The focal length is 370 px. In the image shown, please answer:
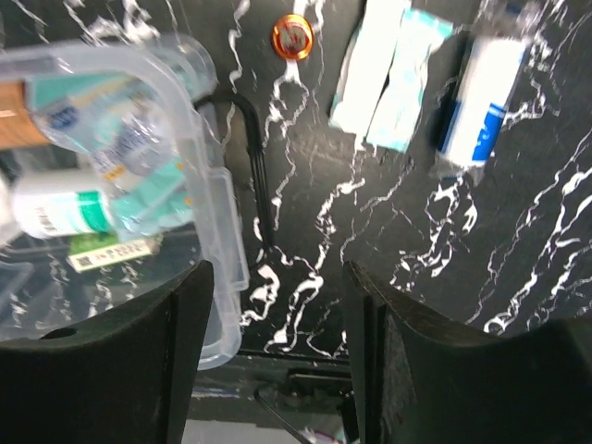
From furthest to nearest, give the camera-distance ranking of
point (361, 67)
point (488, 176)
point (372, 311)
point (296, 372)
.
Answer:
point (296, 372) → point (488, 176) → point (361, 67) → point (372, 311)

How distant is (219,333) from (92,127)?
128 millimetres

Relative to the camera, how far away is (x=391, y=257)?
13.04 inches

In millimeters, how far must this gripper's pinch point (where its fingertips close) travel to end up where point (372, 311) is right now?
61

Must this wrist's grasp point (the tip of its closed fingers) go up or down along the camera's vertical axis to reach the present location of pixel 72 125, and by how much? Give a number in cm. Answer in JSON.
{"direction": "up", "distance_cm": 6.8}

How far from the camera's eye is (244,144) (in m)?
0.264

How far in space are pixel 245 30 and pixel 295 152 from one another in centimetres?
8.6

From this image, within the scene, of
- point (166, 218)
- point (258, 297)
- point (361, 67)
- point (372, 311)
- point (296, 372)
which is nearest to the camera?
point (372, 311)

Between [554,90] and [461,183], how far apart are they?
0.091 m

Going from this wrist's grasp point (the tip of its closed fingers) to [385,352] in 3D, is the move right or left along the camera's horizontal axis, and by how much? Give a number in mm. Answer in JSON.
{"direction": "right", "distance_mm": 28}

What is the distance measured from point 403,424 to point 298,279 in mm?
261

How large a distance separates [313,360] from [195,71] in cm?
30.7

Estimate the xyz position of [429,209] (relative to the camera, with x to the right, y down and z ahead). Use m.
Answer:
(0.113, -0.013, 0.308)

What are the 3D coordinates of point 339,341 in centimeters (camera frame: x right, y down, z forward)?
(4.6, 12.3, 38.3)

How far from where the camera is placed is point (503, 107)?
23.8 cm

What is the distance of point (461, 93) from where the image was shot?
0.243 m

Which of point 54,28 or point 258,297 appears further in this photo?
point 258,297

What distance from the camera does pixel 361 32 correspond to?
0.224 meters

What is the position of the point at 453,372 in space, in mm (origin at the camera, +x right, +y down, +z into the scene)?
(22, 21, 51)

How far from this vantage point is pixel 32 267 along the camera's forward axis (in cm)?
30.3

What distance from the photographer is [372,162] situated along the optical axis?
28.1cm

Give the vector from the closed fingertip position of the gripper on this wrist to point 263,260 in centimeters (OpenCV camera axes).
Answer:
(-2.1, 1.4, 17.0)

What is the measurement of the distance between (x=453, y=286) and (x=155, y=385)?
1.091 feet

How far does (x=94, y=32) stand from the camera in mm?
220

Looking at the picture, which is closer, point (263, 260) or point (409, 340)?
point (409, 340)

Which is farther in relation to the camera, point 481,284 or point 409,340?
point 481,284

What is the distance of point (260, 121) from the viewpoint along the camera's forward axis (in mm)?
257
